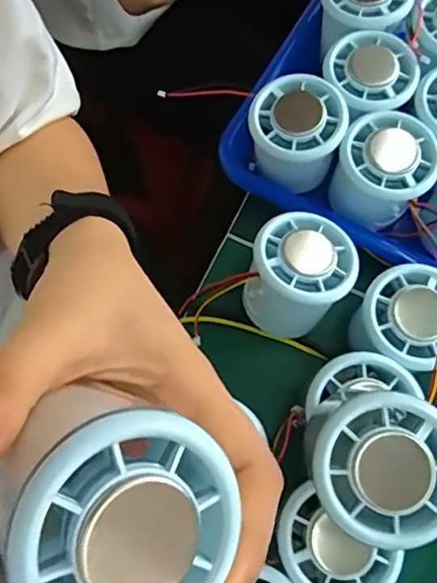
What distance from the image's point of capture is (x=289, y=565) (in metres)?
0.269

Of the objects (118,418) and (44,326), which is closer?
(118,418)

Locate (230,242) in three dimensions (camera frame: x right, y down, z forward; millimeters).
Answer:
(8, -33, 378)

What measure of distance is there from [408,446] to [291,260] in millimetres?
117

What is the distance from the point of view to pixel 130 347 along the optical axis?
0.616 ft

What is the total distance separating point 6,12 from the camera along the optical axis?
283mm

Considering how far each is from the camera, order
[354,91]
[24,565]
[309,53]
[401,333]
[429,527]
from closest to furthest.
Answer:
1. [24,565]
2. [429,527]
3. [401,333]
4. [354,91]
5. [309,53]

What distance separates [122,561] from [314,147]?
237 millimetres

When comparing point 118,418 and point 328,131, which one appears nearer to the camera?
point 118,418

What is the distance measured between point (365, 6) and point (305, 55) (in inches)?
2.40

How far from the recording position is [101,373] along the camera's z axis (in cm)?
18.3

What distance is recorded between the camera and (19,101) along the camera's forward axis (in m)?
0.319

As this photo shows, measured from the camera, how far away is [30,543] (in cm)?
12.7

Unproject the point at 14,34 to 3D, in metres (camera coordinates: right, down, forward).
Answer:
(-0.107, -0.134, 0.291)

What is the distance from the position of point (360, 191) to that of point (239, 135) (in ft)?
0.300

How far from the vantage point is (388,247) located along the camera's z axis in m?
0.338

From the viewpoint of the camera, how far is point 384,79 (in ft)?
1.100

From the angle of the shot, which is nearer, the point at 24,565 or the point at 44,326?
the point at 24,565

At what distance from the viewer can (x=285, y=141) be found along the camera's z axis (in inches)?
13.04

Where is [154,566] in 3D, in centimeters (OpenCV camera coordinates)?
(-3.0, 12.9, 27.2)

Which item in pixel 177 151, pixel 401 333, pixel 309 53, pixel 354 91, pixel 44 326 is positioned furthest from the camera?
pixel 177 151

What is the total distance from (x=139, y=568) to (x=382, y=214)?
234 millimetres
